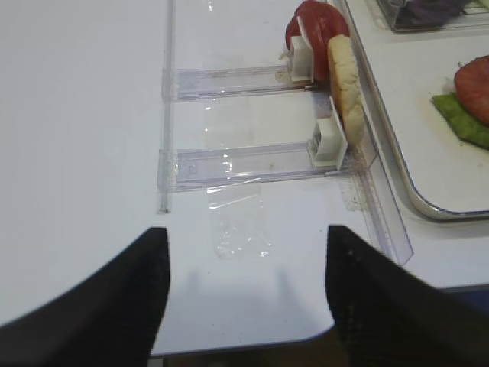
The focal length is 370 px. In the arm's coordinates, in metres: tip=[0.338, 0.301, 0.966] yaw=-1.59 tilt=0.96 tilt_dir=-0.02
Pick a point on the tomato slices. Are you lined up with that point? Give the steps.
Tomato slices: pixel (313, 26)
Going straight down, the gripper lands at: (243, 338)
Error right in the image ≈ 0.062 m
Error up in the image ≈ 0.242 m
Image right, in the arm's axes = (cos(yaw), sin(yaw)) = (cos(-1.59), sin(-1.59)) = (-0.019, -1.000)
Image up, in the arm's axes = (-sin(yaw), cos(yaw)) = (1.000, -0.019)
Move = error right × image right + error up × image up = 0.062 × (-0.019, -1.000) + 0.242 × (1.000, -0.019) = (0.241, -0.067) m
Target = tip + move = (0.338, 0.301) + (0.241, -0.067) = (0.579, 0.234) m
Distance to move = √(0.241² + (-0.067)²) = 0.250 m
Lined up (within 0.02 m)? 0.250 ≥ 0.02, so no
